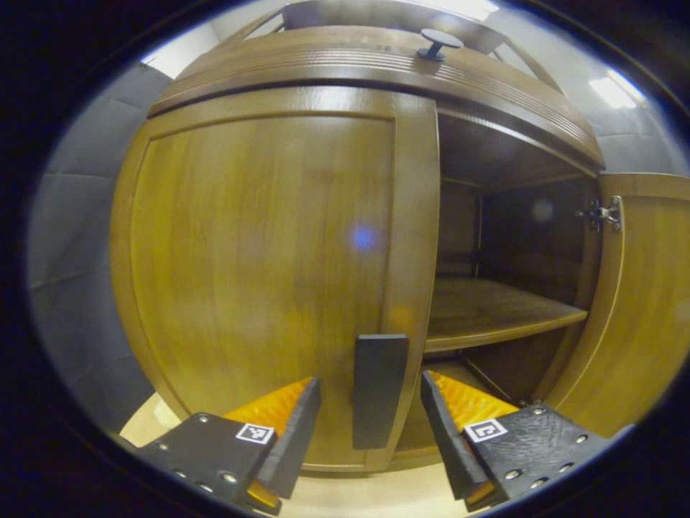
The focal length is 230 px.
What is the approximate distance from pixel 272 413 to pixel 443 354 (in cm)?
63.7

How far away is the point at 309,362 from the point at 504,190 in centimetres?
52.7

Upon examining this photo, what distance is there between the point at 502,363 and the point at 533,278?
0.735 ft

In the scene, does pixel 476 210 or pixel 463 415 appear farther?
pixel 476 210

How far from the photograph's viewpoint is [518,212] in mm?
365

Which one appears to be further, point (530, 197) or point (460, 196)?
point (460, 196)

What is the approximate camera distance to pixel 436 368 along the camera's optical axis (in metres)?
0.522

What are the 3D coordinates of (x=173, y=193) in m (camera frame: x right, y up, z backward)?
(-0.125, 0.054, -0.126)

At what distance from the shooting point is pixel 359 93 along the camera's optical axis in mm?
128

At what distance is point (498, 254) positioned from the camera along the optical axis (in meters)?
0.442

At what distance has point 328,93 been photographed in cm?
12.6

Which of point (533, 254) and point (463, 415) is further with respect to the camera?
point (533, 254)

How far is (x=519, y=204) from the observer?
358mm

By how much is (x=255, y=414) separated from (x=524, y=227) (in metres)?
0.504

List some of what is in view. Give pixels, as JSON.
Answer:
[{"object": "shoe cabinet", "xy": [376, 65]}, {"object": "bare shelf", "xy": [498, 313]}, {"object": "dark handle", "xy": [377, 393]}]

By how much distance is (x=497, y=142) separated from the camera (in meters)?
0.189

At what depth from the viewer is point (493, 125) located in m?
0.155

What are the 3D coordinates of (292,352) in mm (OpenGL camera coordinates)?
(-36, -71, -140)
